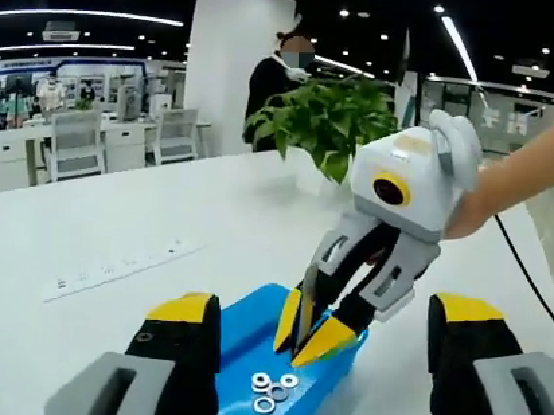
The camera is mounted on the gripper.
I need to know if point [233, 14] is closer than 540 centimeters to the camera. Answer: Yes
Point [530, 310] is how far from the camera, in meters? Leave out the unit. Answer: 0.265
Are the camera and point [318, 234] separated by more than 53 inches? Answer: No
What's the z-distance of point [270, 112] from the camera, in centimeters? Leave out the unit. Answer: 72.5
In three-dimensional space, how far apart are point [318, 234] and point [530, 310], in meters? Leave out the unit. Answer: 0.403
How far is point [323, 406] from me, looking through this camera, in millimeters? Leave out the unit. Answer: 204
